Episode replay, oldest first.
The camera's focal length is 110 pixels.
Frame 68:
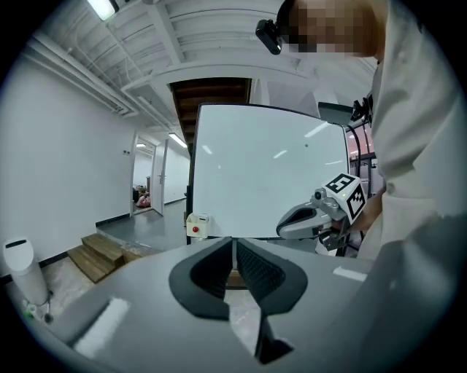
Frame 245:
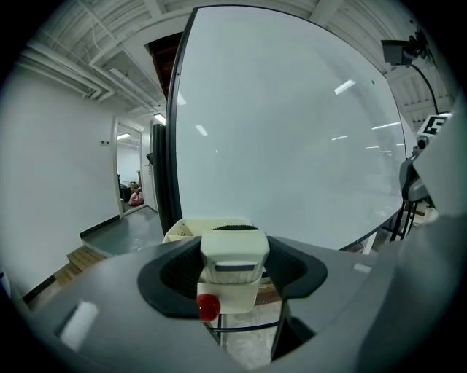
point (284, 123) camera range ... 0.17 metres
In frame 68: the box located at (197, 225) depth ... 0.55 metres
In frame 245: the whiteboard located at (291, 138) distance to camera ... 0.18 metres
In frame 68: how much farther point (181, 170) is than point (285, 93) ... 2.91 metres
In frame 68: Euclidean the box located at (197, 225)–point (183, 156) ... 4.25 metres
